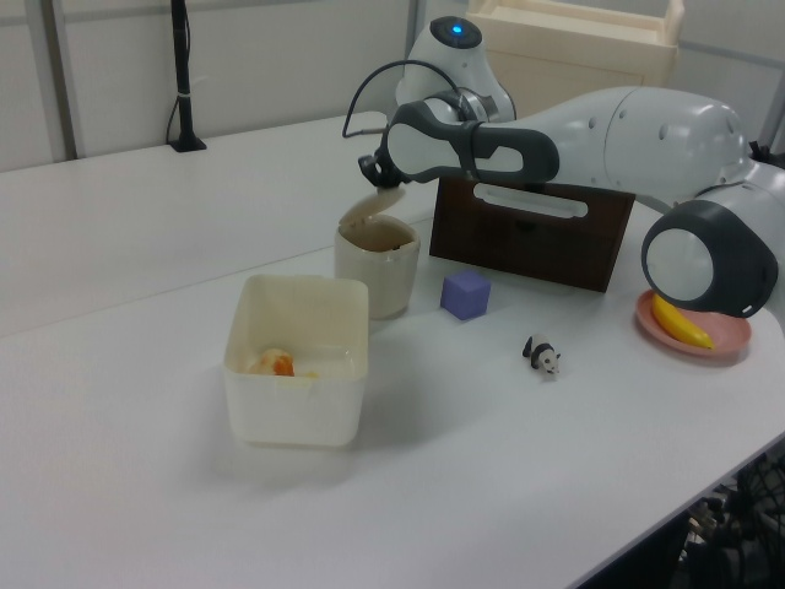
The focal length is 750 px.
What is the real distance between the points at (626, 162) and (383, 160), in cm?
47.2
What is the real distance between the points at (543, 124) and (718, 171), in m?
0.185
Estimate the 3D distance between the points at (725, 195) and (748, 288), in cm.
9.4
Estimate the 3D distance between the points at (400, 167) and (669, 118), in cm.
34.6
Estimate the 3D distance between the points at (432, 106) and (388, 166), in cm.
25.0
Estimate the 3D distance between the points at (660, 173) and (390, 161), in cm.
50.8
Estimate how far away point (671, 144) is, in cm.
70.9
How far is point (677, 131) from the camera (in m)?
0.706
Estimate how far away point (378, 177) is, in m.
1.199
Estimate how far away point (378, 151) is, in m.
1.148
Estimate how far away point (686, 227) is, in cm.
66.1
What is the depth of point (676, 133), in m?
0.706
